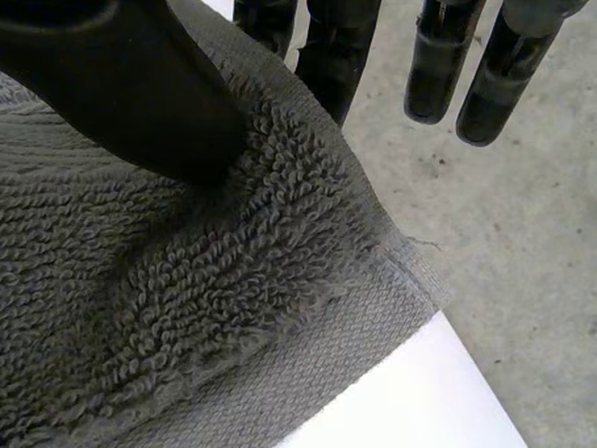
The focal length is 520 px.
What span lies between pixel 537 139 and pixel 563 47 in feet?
0.27

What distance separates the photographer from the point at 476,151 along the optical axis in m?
0.50

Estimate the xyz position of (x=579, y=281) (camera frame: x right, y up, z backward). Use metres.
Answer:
(0.244, -0.051, -0.456)

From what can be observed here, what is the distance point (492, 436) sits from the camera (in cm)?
41.9

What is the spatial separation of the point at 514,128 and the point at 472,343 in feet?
0.67

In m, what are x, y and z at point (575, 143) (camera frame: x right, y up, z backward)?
(0.240, 0.069, -0.463)

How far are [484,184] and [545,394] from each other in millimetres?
199

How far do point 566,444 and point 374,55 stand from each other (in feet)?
1.36

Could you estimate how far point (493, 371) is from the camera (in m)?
0.48

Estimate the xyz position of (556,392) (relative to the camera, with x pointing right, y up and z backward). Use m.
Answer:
(0.230, -0.150, -0.460)

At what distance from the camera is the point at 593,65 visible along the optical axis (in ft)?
1.51

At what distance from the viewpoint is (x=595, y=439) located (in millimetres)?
445

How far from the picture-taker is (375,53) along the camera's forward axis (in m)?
0.55

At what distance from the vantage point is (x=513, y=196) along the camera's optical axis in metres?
0.48

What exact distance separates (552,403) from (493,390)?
0.163ft

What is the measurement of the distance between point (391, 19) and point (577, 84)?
0.19 metres

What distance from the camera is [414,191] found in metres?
0.53

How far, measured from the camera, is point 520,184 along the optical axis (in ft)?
1.58
